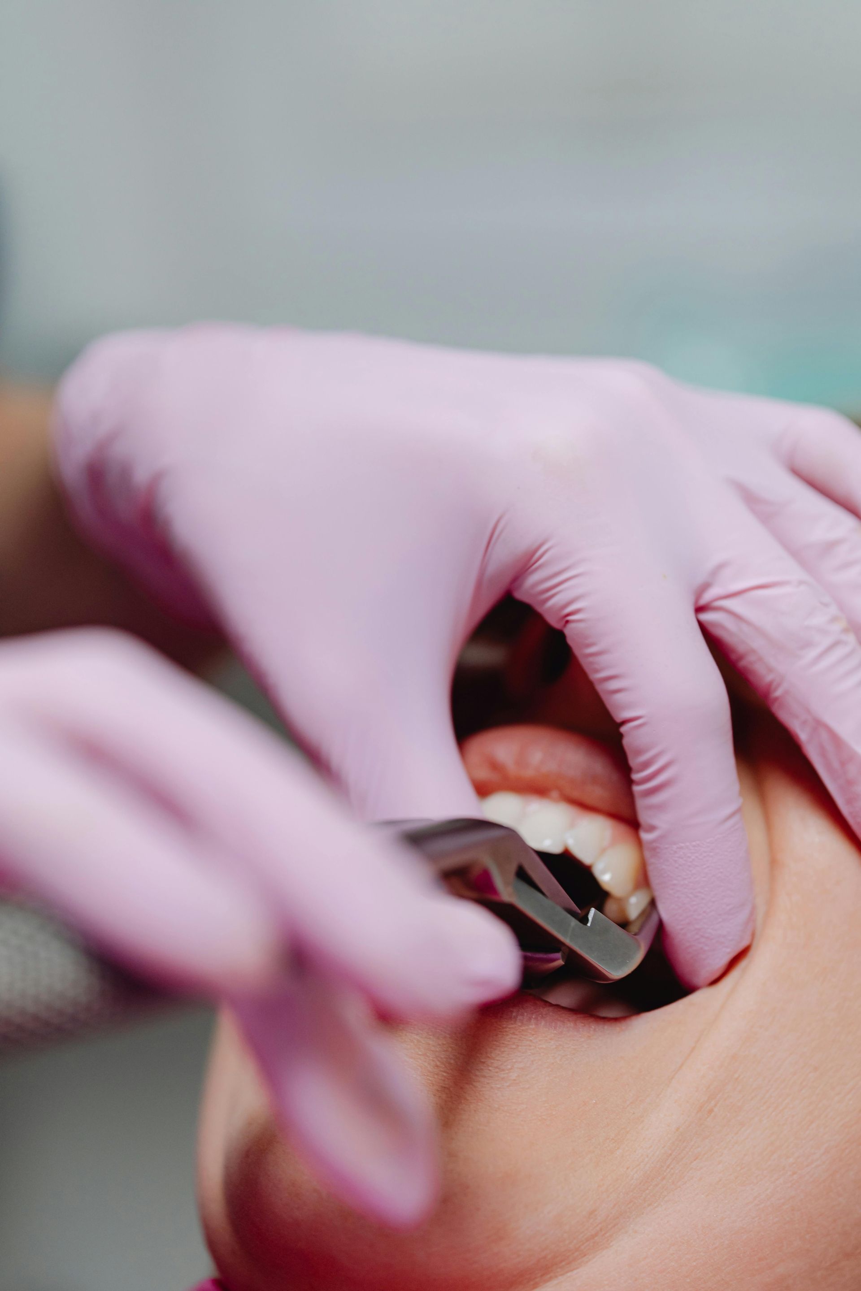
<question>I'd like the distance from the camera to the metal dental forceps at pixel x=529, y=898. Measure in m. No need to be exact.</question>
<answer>About 0.25 m.</answer>
